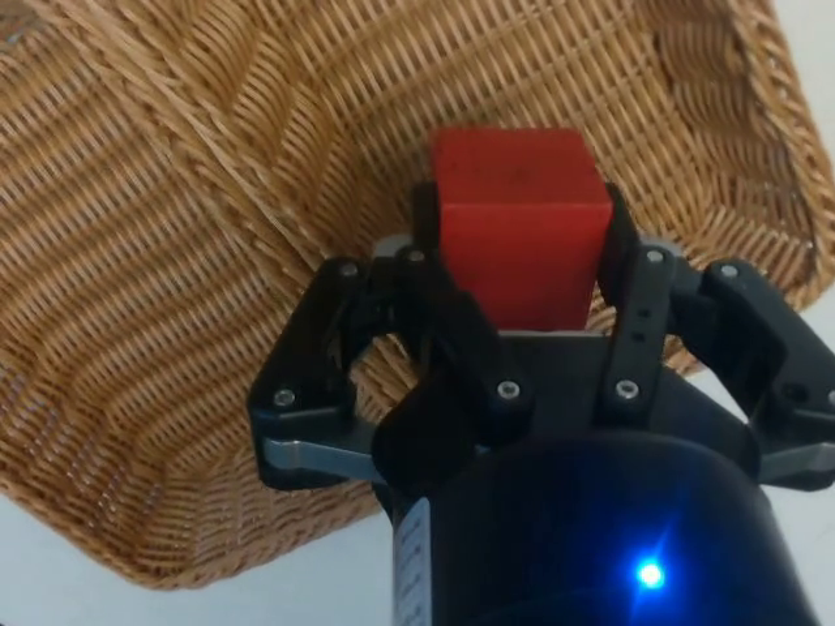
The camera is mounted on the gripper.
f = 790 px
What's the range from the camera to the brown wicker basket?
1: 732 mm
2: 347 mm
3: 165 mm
2: 347 mm
